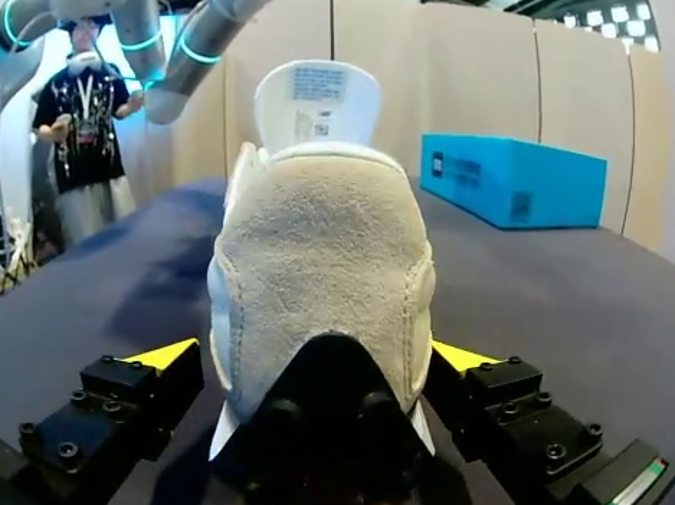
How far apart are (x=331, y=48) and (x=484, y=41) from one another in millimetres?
1020

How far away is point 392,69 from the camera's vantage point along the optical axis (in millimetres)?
1556

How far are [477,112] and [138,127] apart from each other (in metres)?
2.23

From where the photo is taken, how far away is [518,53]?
4.610 ft

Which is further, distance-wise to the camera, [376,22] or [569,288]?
[376,22]

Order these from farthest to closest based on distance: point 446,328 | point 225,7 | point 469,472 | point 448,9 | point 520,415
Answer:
point 448,9 → point 225,7 → point 446,328 → point 469,472 → point 520,415

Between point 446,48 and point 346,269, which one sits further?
point 446,48

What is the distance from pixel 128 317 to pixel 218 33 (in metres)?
0.51

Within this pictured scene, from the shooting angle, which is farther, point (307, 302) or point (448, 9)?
point (448, 9)

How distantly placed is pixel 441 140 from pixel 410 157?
1275 mm

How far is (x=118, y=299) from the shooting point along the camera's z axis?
211 mm

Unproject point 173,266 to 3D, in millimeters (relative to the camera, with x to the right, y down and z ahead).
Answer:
(-167, 17, 278)

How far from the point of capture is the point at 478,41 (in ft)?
4.73

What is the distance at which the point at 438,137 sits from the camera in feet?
2.02

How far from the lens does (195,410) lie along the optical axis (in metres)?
0.13

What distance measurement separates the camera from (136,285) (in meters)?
0.24

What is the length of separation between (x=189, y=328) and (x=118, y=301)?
8.7 cm

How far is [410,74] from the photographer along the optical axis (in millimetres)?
1603

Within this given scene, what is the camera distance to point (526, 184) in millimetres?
402

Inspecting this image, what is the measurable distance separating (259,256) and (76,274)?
0.32 meters

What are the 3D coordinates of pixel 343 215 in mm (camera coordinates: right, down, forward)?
(1, -9, 74)

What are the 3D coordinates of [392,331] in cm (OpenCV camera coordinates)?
(1.4, 2.0, 7.3)

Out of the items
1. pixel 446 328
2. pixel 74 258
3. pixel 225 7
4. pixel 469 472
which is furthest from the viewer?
pixel 225 7
